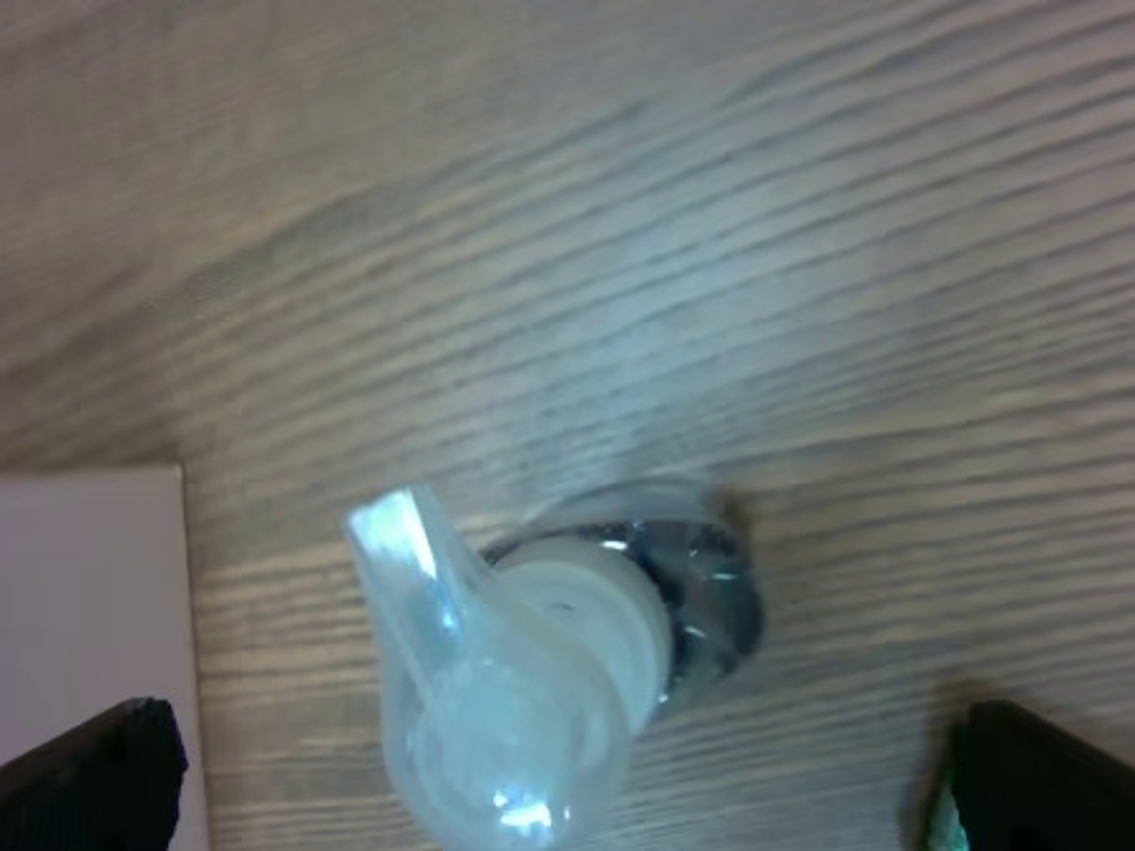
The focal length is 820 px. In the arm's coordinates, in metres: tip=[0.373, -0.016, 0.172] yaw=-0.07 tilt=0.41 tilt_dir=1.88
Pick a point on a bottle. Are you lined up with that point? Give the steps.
Bottle: at (554, 638)
Where the gripper would land: (580, 688)
Gap right in the picture ≈ -0.004 m
Gap up in the picture ≈ 0.005 m
Picture right, in the arm's axes = (cos(yaw), sin(yaw)) = (cos(-0.07), sin(-0.07)) = (0.998, -0.070)
Picture up, in the arm's axes = (-sin(yaw), cos(yaw)) = (0.070, 0.998)
Move = gap right × picture right + gap up × picture up = -0.004 × (0.998, -0.070) + 0.005 × (0.070, 0.998) = (-0.004, 0.005) m
Target = tip + move = (0.373, -0.016) + (-0.004, 0.005) = (0.369, -0.011) m
Distance to move = √((-0.004)² + 0.005²) = 0.006 m
Lined up (within 0.02 m)? 0.006 < 0.02, so yes
